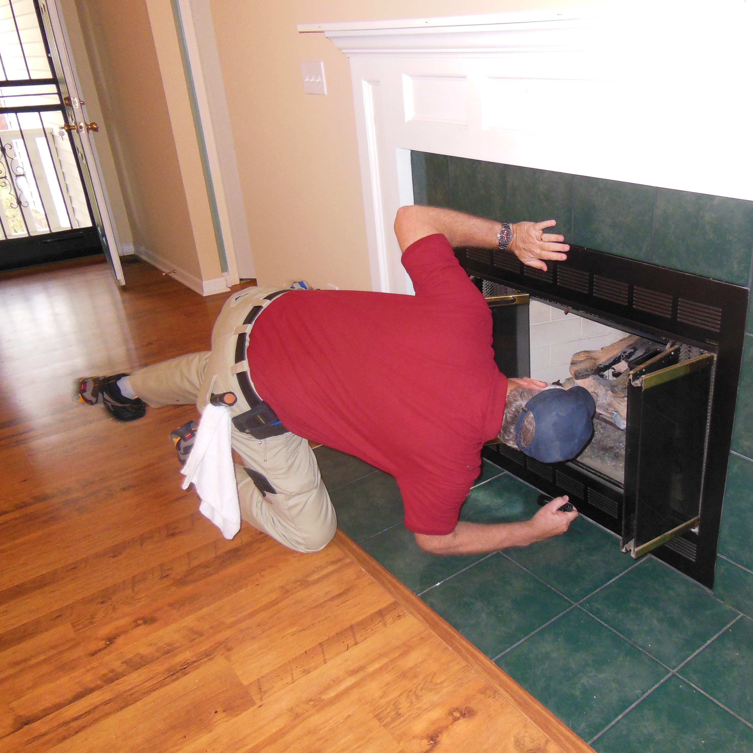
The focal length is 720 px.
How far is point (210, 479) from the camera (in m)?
1.980
